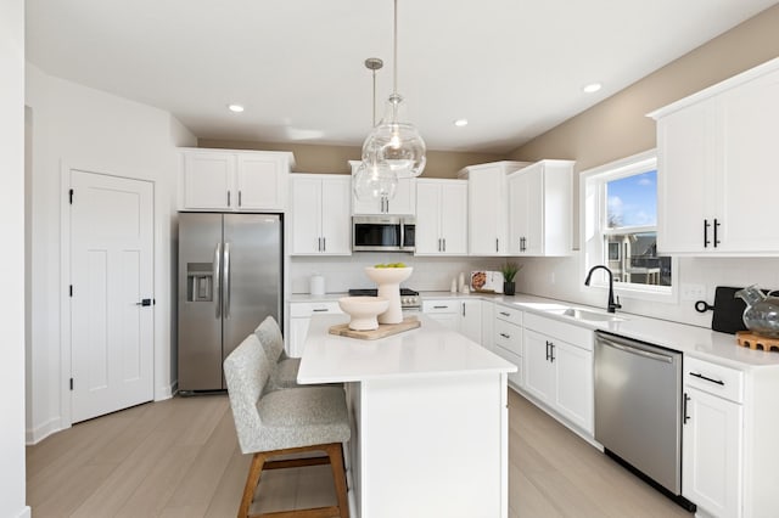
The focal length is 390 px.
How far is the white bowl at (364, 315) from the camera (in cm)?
220.5
